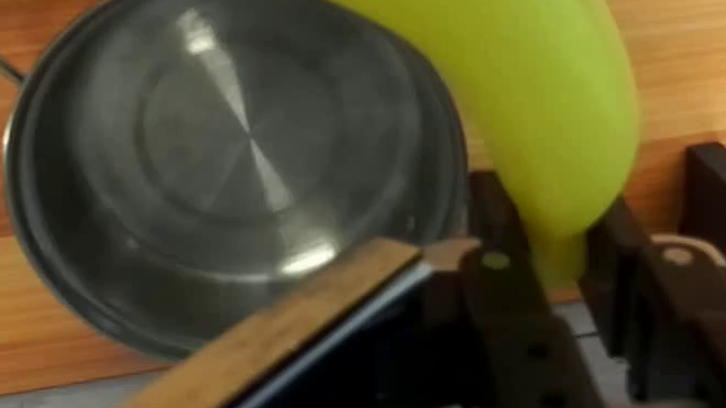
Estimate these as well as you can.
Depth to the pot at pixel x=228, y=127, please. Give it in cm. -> The pot at pixel x=228, y=127 sits about 20.1 centimetres away.
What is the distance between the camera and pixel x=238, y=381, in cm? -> That's 10.0 centimetres.
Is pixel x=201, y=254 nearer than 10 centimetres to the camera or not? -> no
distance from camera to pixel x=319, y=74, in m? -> 0.196 metres.
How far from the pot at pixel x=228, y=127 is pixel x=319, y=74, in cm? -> Roughly 2.6 centimetres.
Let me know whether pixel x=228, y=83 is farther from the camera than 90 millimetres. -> yes
